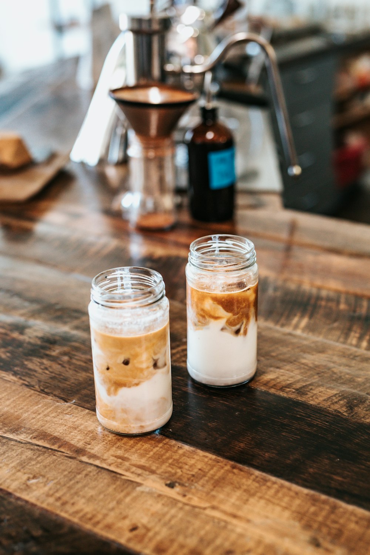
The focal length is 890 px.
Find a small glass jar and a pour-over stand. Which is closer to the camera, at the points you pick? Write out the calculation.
Small glass jar: pixel (130, 350), depth ≈ 82.8 cm
Pour-over stand: pixel (151, 151), depth ≈ 123.8 cm
Compare the depths: 82.8 < 123.8
Closer: small glass jar
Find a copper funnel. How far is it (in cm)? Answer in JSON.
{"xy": [152, 107], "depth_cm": 115.1}
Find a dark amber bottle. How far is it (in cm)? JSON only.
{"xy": [211, 168], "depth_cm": 122.3}
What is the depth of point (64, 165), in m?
1.457
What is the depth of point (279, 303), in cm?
105.5
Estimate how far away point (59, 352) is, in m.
0.965
